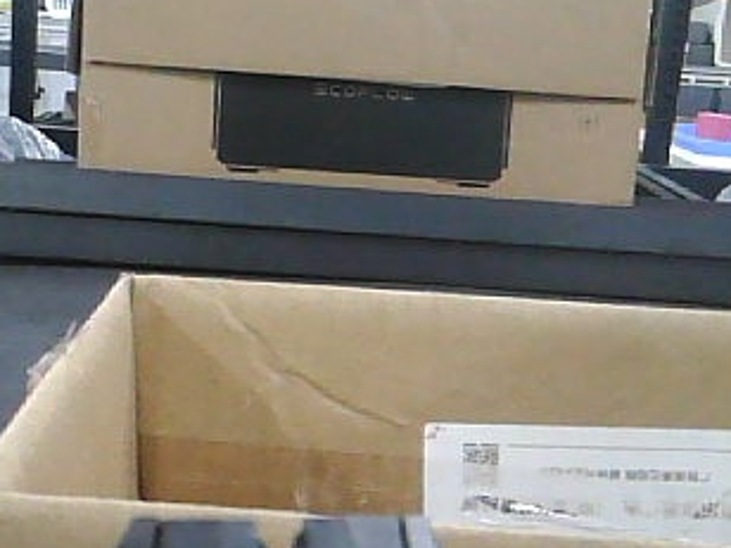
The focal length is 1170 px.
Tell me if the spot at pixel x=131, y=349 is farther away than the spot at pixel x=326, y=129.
no
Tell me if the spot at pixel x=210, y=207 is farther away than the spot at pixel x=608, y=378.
yes
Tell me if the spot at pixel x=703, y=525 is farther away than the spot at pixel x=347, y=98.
no
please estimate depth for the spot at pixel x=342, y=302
38.6 cm
